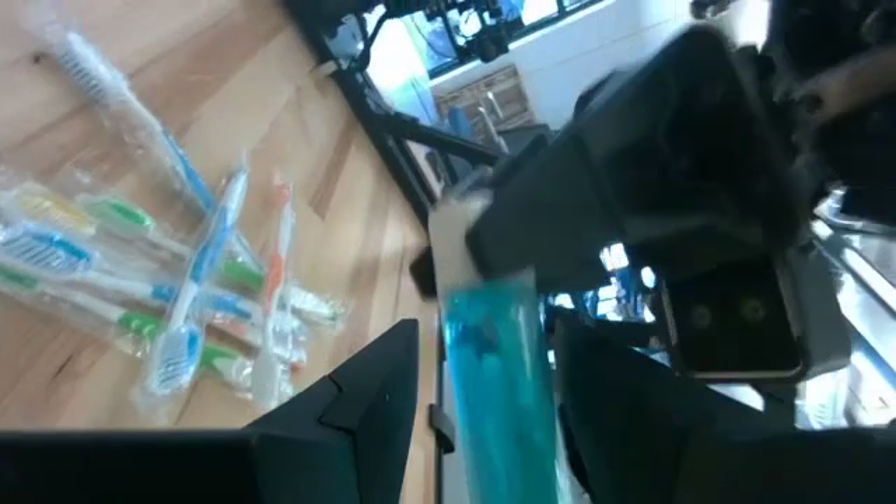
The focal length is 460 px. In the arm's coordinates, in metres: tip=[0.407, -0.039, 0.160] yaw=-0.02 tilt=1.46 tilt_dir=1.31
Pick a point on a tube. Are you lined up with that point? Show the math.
Tube: pixel (493, 378)
Going straight down, the gripper lands at: (16, 491)
Gap right in the picture ≈ 0.000 m
Gap up in the picture ≈ -0.012 m (measured in the arm's xy plane; from this camera angle, the point appears above the landing spot)
Picture right, in the arm's axes = (cos(yaw), sin(yaw)) = (cos(-0.02), sin(-0.02)) = (1.000, -0.020)
Picture up, in the arm's axes = (-sin(yaw), cos(yaw)) = (0.020, 1.000)
Move = gap right * picture right + gap up * picture up = 0.000 * (1.000, -0.020) + (-0.012) * (0.020, 1.000) = (0.000, -0.012) m
Target = tip + move = (0.407, -0.039) + (0.000, -0.012) = (0.407, -0.051) m
Distance to move = sqrt(0.000^2 + (-0.012)^2) = 0.012 m
Lined up (within 0.02 m)? 0.012 < 0.02, so yes
